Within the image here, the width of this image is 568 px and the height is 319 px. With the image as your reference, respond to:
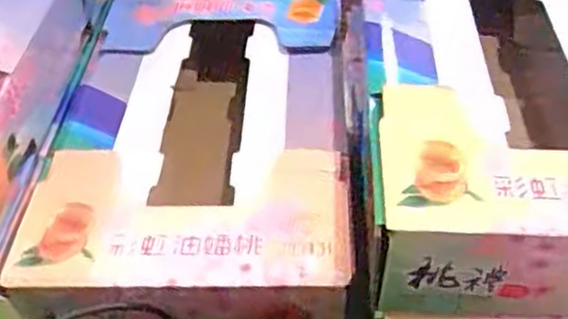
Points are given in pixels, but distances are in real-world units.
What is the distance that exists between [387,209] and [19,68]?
318 mm

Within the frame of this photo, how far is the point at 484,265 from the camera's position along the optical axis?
1.415 feet

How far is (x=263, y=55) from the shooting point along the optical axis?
70.1cm

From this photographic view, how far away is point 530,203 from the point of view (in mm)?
423

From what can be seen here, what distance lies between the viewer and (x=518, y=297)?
0.45 meters

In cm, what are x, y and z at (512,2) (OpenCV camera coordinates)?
(22.3, -15.4, 64.1)

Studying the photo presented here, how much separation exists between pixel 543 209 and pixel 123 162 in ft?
1.13

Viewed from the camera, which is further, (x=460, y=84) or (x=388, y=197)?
(x=460, y=84)

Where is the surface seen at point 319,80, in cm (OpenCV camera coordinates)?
(3.7, -8.1, 68.5)

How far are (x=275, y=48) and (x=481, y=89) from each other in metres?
0.24

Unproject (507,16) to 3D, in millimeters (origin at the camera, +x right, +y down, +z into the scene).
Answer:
(223, -143, 655)

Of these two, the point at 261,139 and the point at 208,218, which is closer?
the point at 208,218

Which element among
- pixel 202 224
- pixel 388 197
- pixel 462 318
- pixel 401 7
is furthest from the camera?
pixel 401 7

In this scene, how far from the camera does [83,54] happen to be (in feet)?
2.26

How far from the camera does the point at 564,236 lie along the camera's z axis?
40.7cm

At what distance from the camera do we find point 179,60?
27.31 inches

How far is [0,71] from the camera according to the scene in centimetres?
53.0

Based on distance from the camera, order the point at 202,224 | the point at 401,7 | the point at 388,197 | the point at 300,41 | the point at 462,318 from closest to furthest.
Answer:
the point at 388,197
the point at 462,318
the point at 202,224
the point at 401,7
the point at 300,41

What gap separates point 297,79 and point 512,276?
1.074 feet

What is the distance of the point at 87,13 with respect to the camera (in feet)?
2.32

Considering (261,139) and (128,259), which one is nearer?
(128,259)

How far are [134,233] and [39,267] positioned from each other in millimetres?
69

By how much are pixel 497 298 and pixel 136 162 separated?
12.35 inches
